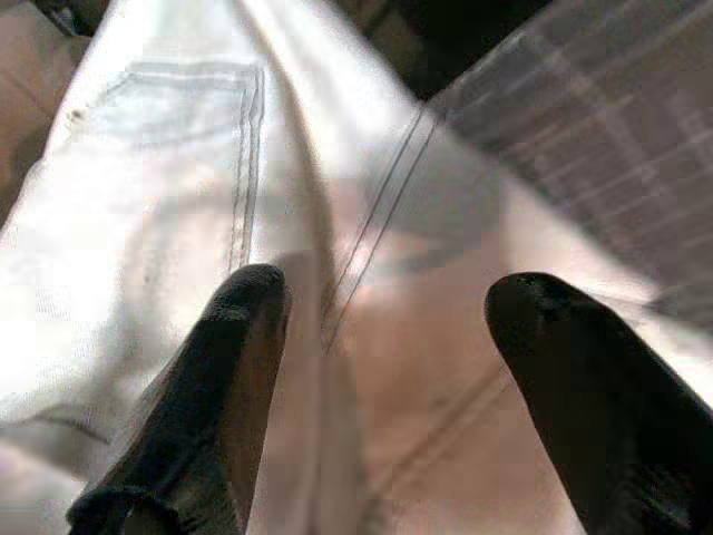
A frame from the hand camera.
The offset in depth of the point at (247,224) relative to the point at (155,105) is -2.7 centimetres.
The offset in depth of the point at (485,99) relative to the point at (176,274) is 6.8 centimetres.
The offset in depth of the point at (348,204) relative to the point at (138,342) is 4.1 centimetres.
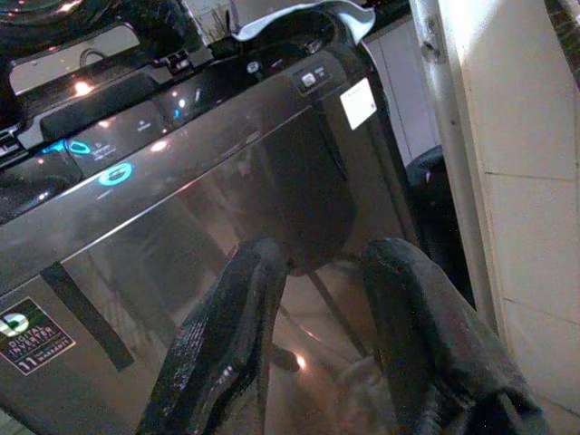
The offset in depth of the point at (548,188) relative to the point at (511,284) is -11.7 centimetres.
